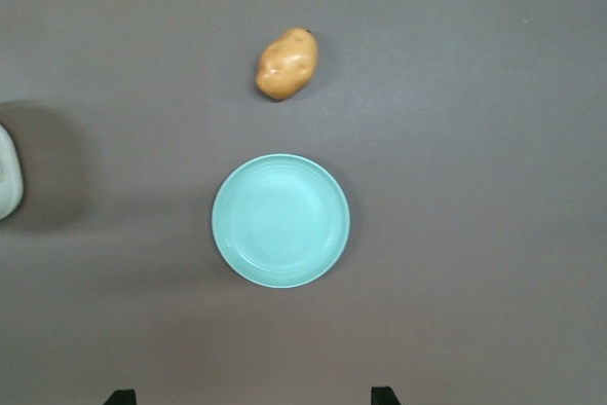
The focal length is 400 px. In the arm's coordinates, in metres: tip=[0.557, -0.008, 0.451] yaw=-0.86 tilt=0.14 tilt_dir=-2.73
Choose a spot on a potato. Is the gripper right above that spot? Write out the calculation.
Potato: at (289, 62)
Going straight down, the gripper lands at: (289, 203)
Offset right in the picture ≈ 0.004 m
Offset up in the picture ≈ 0.185 m
Picture right, in the arm's axes = (cos(yaw), sin(yaw)) = (cos(-0.86), sin(-0.86)) = (0.652, -0.758)
Picture up, in the arm's axes = (-sin(yaw), cos(yaw)) = (0.758, 0.652)
Move = offset right × picture right + offset up × picture up = 0.004 × (0.652, -0.758) + 0.185 × (0.758, 0.652) = (0.143, 0.118) m
Goal = tip + move = (0.557, -0.008) + (0.143, 0.118) = (0.700, 0.110) m
Distance to move = √(0.143² + 0.118²) = 0.185 m
Lined up (within 0.02 m)? 0.185 ≥ 0.02, so no
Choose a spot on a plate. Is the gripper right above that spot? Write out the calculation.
Plate: at (281, 208)
Going straight down, the gripper lands at: (289, 203)
Offset right in the picture ≈ -0.012 m
Offset up in the picture ≈ -0.007 m
Picture right, in the arm's axes = (cos(yaw), sin(yaw)) = (cos(-0.86), sin(-0.86)) = (0.652, -0.758)
Picture up, in the arm's axes = (-sin(yaw), cos(yaw)) = (0.758, 0.652)
Move = offset right × picture right + offset up × picture up = -0.012 × (0.652, -0.758) + (-0.007) × (0.758, 0.652) = (-0.013, 0.005) m
Goal = tip + move = (0.557, -0.008) + (-0.013, 0.005) = (0.544, -0.003) m
Distance to move = √((-0.013)² + 0.005²) = 0.014 m
Lined up (within 0.02 m)? 0.014 < 0.02, so yes
